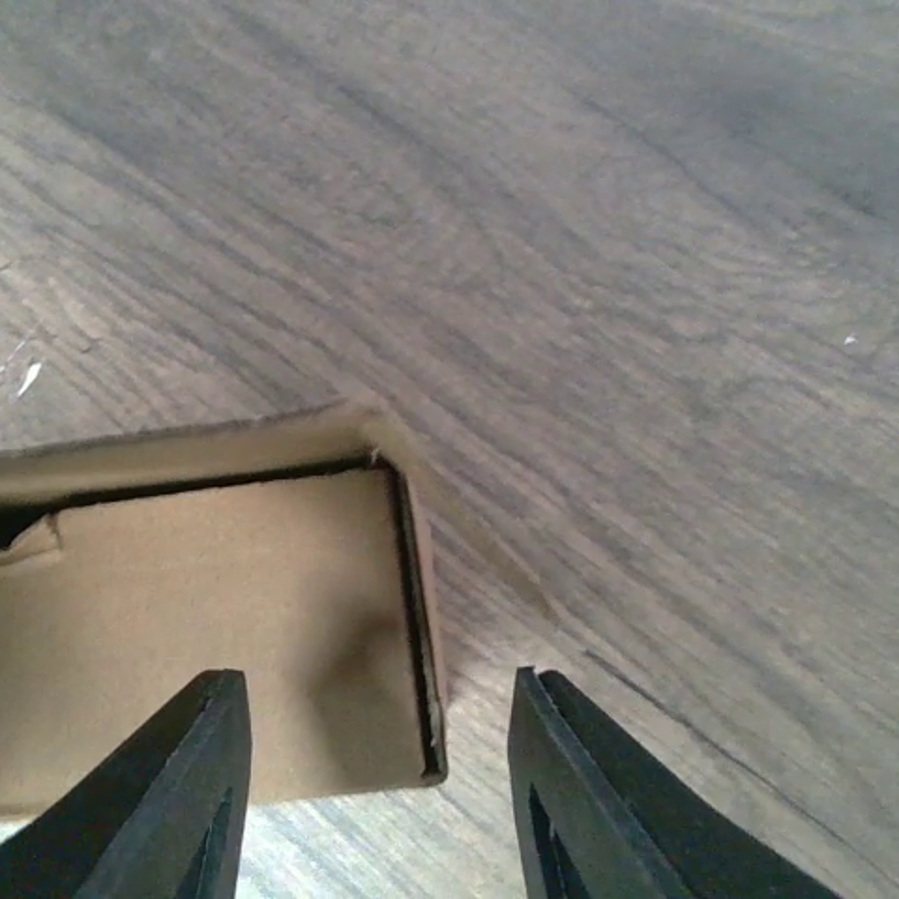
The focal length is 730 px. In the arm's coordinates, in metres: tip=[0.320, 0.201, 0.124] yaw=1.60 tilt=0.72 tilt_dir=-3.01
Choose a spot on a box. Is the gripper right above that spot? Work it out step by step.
Box: at (128, 566)
Where the gripper would land: (388, 705)
Gap right in the image ≈ -0.042 m
Gap up in the image ≈ 0.020 m
Image right, in the arm's axes = (cos(yaw), sin(yaw)) = (cos(1.60), sin(1.60)) = (-0.029, 1.000)
Image up, in the arm's axes = (-sin(yaw), cos(yaw)) = (-1.000, -0.029)
Move = gap right × image right + gap up × image up = -0.042 × (-0.029, 1.000) + 0.020 × (-1.000, -0.029) = (-0.019, -0.043) m
New position = tip + move = (0.320, 0.201) + (-0.019, -0.043) = (0.301, 0.158) m
Length of the move = √((-0.019)² + (-0.043)²) = 0.047 m
Lined up (within 0.02 m)? 0.047 ≥ 0.02, so no
